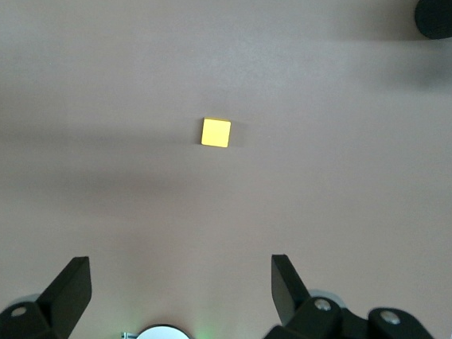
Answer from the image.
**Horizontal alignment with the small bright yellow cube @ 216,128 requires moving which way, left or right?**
right

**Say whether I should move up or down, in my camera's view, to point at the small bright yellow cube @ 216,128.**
up

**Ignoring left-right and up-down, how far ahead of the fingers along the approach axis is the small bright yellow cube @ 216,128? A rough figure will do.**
~431 millimeters

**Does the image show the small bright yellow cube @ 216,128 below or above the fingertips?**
above

